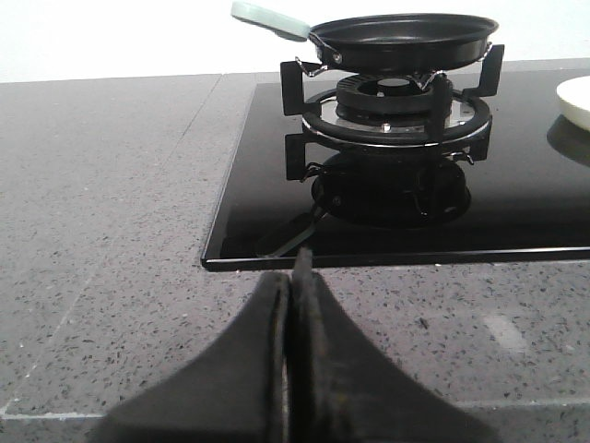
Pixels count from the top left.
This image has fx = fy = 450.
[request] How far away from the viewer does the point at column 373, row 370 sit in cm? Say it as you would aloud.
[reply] seven centimetres
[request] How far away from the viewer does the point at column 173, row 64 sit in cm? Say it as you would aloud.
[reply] seventy centimetres
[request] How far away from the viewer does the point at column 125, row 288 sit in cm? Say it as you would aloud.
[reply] twenty-four centimetres
